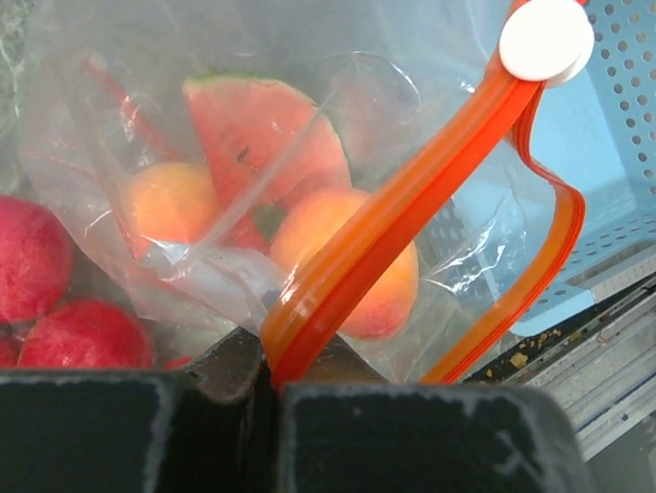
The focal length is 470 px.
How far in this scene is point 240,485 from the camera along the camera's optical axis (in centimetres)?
6.7

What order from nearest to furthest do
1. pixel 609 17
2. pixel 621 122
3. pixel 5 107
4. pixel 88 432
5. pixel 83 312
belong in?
1. pixel 88 432
2. pixel 83 312
3. pixel 5 107
4. pixel 609 17
5. pixel 621 122

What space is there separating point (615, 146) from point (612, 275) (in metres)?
0.15

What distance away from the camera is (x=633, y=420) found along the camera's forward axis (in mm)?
413

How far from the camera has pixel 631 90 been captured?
37.1 centimetres

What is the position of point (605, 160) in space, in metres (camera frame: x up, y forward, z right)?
(0.074, 0.403, 0.236)

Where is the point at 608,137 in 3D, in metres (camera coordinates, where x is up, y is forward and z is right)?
(0.093, 0.403, 0.240)

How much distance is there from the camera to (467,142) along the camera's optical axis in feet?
0.29

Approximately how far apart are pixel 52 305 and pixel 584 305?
32.3 centimetres

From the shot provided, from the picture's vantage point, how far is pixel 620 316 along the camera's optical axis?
16.23 inches

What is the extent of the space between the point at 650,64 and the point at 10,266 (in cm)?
44.6

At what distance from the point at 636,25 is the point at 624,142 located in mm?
92

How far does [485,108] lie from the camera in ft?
0.29

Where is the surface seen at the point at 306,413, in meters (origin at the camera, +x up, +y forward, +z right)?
(-0.012, 0.034, -0.002)

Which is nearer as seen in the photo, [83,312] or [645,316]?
[83,312]

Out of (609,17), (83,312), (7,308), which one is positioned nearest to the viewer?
(7,308)

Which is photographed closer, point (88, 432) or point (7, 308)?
point (88, 432)

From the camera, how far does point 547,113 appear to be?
390 millimetres

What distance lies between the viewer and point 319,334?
85 mm

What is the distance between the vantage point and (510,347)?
0.39 metres

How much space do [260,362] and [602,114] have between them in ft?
1.39

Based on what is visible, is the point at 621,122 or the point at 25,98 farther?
the point at 621,122
